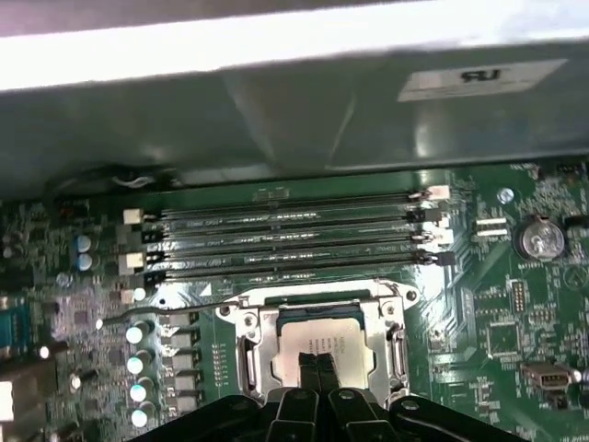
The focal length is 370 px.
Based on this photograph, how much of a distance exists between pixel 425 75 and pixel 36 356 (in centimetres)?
21.4

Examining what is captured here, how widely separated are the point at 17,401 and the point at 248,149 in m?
0.153

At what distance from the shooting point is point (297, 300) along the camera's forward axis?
182 millimetres

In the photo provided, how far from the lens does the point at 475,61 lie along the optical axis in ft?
0.220

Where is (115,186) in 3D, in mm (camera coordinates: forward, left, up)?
(177, 88, 19)

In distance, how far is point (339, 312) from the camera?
179 mm

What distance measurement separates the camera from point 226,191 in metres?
0.185

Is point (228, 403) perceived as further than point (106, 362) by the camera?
No

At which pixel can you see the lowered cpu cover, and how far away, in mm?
(250, 350), 179 mm

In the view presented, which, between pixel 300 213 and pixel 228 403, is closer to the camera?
pixel 228 403

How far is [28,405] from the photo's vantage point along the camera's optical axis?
0.166m

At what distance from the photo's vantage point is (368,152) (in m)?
0.145

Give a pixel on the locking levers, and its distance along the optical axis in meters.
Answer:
(167,310), 0.183 meters

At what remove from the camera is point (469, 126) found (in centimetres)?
11.5

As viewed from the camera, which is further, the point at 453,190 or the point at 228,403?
the point at 453,190

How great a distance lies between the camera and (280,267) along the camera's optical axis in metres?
0.183

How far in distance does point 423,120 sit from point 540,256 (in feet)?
0.395

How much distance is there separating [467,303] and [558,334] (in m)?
0.049

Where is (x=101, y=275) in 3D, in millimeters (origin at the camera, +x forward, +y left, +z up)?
(186, 99, -26)
